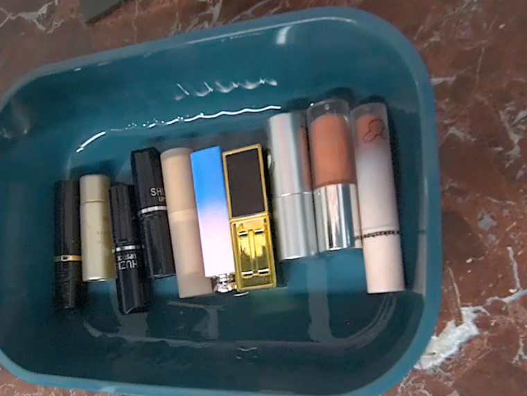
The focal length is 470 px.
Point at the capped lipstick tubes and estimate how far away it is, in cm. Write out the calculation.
Position in the image: (212, 211)
Opposite edges: (205, 148), (221, 280)
Size in the image = sqrt((221 - 205)^2 + (280 - 148)^2) = 133 px
Actual size: about 7.2 cm
Distance from the camera = focal length * actual size / size in the image = 470 * 7.2 / 133 = 25.4 cm
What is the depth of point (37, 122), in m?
0.295
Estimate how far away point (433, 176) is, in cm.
18.8
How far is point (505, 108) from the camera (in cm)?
23.9
